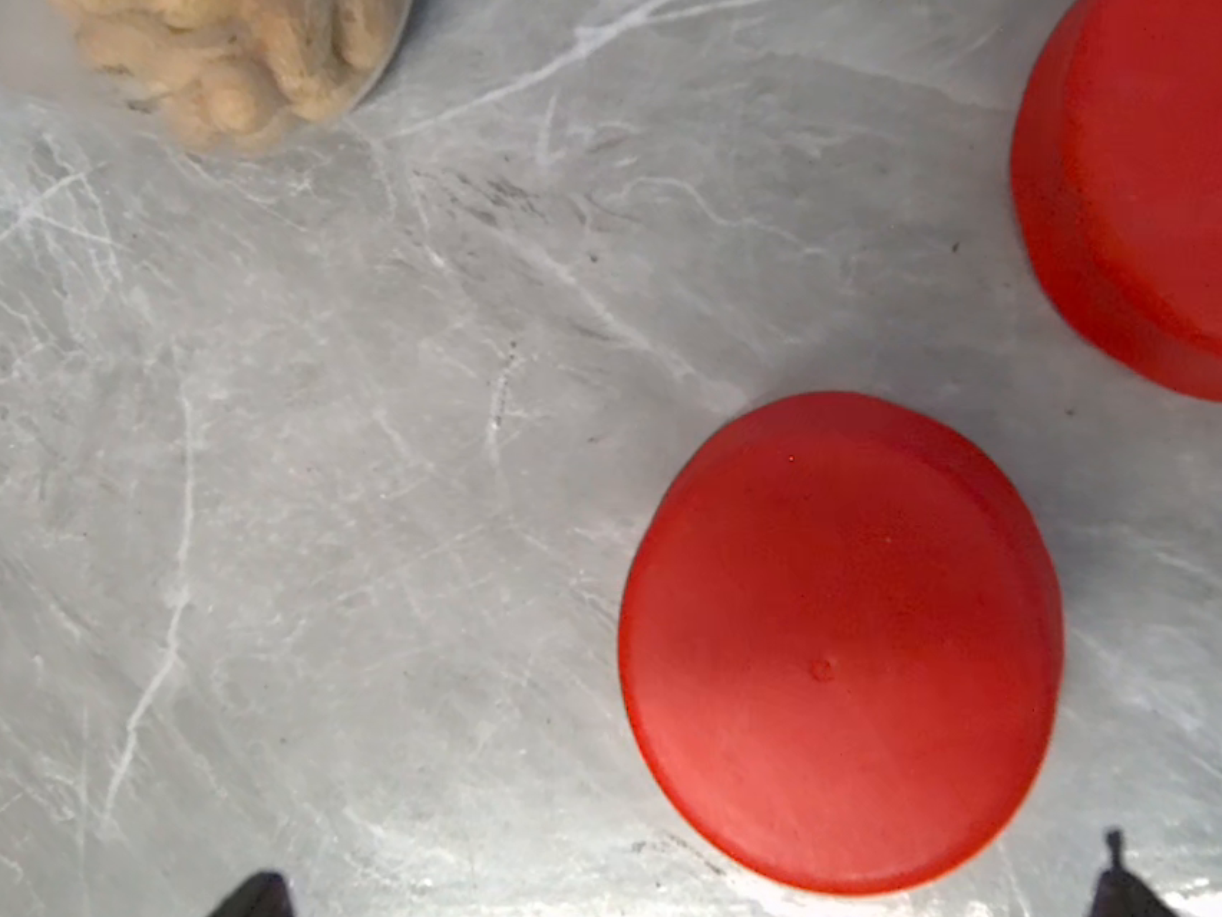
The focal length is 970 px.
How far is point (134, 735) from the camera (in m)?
0.206
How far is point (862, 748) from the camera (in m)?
0.139
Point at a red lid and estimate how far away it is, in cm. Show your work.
Location: (839, 643)
Edges: (631, 574), (1053, 715)
Apparent size = sqrt((1053 - 631)^2 + (715 - 574)^2) = 445 px
Actual size: about 6.3 cm
Distance from the camera = focal length * actual size / apparent size = 970 * 6.3 / 445 = 13.7 cm
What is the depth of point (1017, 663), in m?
0.135
